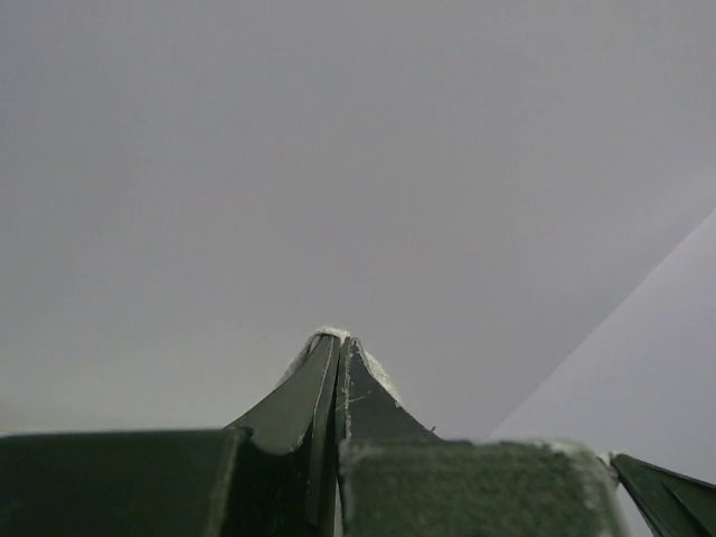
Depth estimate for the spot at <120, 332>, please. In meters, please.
approximately 0.576 m
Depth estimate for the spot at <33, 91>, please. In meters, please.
approximately 0.398 m
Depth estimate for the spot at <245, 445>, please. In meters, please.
approximately 0.039 m
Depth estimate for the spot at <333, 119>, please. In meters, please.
approximately 0.486 m
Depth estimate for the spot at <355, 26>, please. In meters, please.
approximately 0.439 m
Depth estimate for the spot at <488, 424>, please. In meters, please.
approximately 0.979 m
